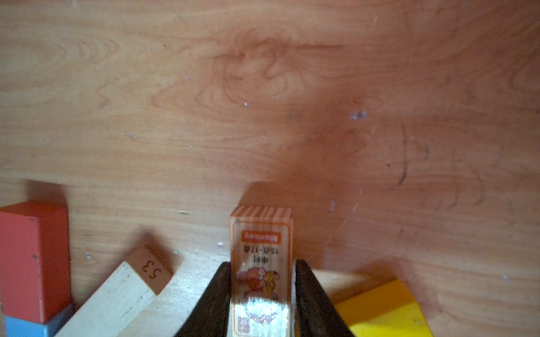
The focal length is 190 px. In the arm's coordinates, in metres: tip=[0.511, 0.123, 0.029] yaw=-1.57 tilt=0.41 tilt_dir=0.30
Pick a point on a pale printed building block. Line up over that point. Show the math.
Pale printed building block: at (261, 248)
Where the gripper would land: (265, 272)
Offset right in the image ≈ -0.001 m
Offset up in the image ≈ 0.016 m
Image right, in the arm's axes = (cos(yaw), sin(yaw)) = (cos(-1.57), sin(-1.57)) = (0.001, -1.000)
Image up, in the arm's axes = (-sin(yaw), cos(yaw)) = (1.000, 0.001)
Move = offset right · image right + offset up · image up = -0.001 · (0.001, -1.000) + 0.016 · (1.000, 0.001) = (0.016, 0.001) m
Target = tip + move = (0.511, 0.123) + (0.016, 0.001) = (0.527, 0.124) m
Distance to move = √(0.016² + 0.001²) = 0.016 m
Already lined up (within 0.02 m)? 0.016 < 0.02, so yes
